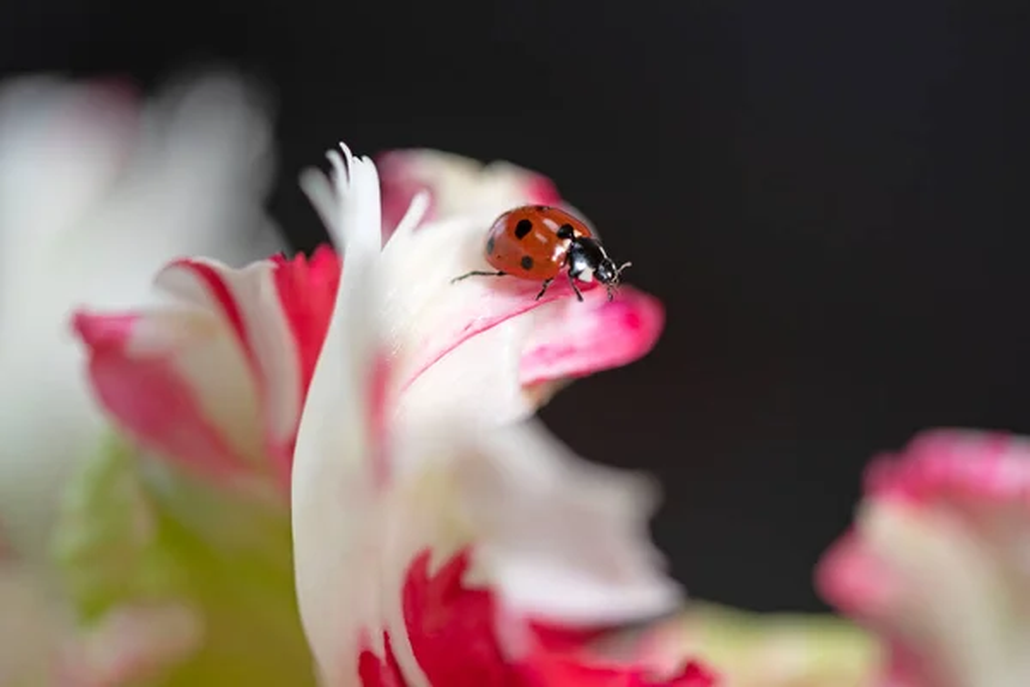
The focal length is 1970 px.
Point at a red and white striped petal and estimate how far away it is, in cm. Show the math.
Position in the image: (218, 361)
Edge pixels: (115, 419), (339, 275)
Span in pixels = sqrt((339 - 115)^2 + (419 - 275)^2) = 266 px
True span ≈ 1.4 cm
Depth = focal length * true span / span in pixels = 1970 * 1.4 / 266 = 10.4 cm
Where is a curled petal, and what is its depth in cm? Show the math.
Position in the image: (455, 186)
Edge pixels: (381, 182), (557, 189)
Span in pixels = sqrt((557 - 381)^2 + (189 - 182)^2) = 176 px
True span ≈ 1.0 cm
Depth = focal length * true span / span in pixels = 1970 * 1.0 / 176 = 11.2 cm
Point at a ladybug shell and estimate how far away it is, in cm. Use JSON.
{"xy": [533, 241], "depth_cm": 10.1}
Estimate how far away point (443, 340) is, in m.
0.093
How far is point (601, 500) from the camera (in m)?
0.128
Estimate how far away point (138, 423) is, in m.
0.107
